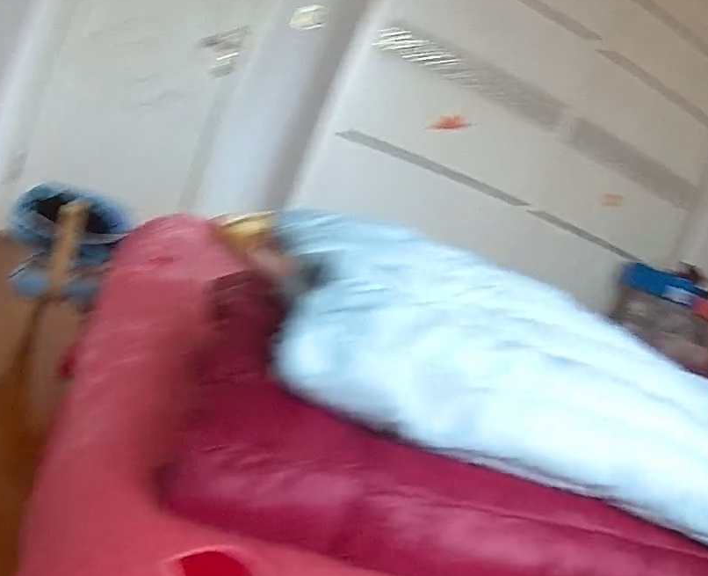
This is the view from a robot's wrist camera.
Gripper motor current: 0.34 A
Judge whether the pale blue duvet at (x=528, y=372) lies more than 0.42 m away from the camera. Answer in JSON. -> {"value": false}
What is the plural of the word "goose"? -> Geese
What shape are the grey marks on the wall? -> They are long, narrow strips.
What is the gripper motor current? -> 0.34 A
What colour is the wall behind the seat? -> Off-white
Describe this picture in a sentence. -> A blurry, tilted view of a room shows a red sofa-like seat with a long, puffy covering lying on it, in front of a pale wall with grey strips.
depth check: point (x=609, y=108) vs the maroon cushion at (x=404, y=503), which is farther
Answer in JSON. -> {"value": "point (x=609, y=108)"}
